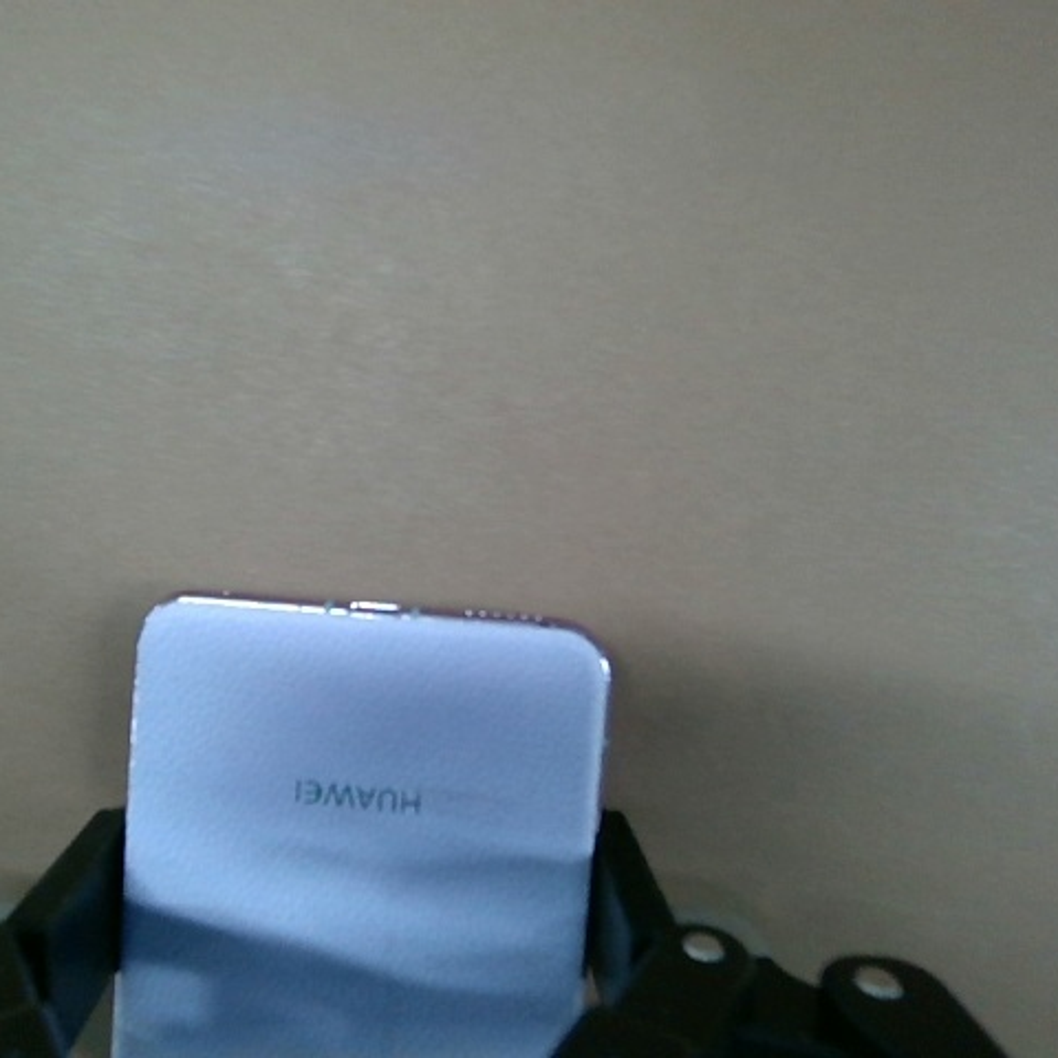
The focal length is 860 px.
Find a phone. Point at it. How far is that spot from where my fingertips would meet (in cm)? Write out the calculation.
Where the fingertips would meet: pixel (368, 842), depth: about 16.4 cm
Phone: pixel (362, 814), depth: about 12.8 cm
Ahead = object depth - fingertip depth = 12.8 - 16.4 = -3.6 cm
Right of the fingertips: about 0.1 cm
Down from the fingertips: about -1.7 cm
Distance = sqrt(ahead^2 + right^2 + down^2) = sqrt((-3.6)^2 + 0.1^2 + (-1.7)^2) = 4.0 cm
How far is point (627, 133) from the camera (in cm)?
14.6
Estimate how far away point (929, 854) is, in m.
0.147
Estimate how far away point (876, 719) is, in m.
0.147
